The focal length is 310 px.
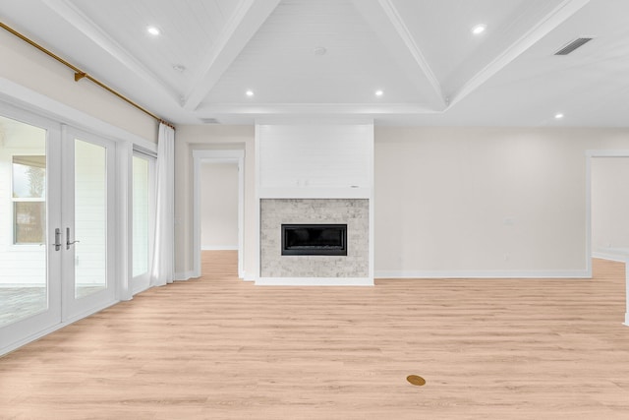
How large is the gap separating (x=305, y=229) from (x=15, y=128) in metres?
3.70

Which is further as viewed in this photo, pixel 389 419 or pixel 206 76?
pixel 206 76

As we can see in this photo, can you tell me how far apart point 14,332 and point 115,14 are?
293cm

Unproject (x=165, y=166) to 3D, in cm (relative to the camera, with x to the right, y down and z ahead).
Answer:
(-246, -71, 507)

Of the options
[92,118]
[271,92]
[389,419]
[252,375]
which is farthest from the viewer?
[271,92]

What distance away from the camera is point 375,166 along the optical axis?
5637 millimetres

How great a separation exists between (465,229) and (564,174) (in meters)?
2.09

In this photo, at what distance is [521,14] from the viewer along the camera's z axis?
279cm

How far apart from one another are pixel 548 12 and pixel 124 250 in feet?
17.6

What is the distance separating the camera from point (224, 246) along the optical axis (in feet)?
31.8

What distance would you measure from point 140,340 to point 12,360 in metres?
0.90

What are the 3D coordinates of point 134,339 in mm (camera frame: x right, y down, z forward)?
(-1713, 1232, 2918)

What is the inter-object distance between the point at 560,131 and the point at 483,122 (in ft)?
5.24

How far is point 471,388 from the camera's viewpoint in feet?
6.94

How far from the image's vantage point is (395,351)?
265cm

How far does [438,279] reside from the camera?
5445 millimetres

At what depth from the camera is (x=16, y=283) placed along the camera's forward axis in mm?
2787

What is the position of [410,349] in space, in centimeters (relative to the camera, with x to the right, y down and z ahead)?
(84, 122, 269)

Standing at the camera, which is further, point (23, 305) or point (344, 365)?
point (23, 305)

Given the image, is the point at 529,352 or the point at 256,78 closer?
the point at 529,352

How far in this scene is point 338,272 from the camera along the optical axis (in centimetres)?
513

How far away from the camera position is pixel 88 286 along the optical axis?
3.71m

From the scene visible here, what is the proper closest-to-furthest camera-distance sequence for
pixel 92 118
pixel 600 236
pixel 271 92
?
pixel 92 118 → pixel 271 92 → pixel 600 236
